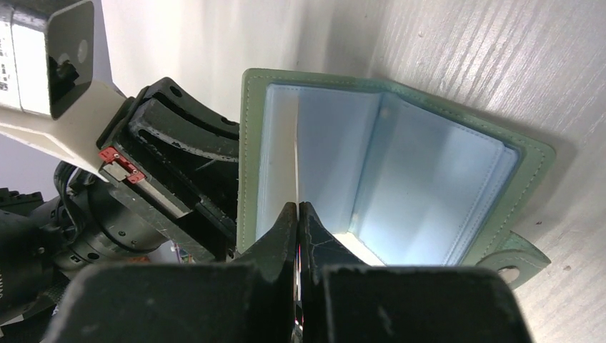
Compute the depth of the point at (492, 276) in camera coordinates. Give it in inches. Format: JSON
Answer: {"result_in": 1.3}
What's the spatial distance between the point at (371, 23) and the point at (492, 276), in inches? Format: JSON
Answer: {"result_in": 6.3}
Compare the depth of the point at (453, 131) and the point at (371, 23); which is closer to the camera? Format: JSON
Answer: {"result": "point at (453, 131)"}
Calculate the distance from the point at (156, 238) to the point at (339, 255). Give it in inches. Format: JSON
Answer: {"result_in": 5.2}
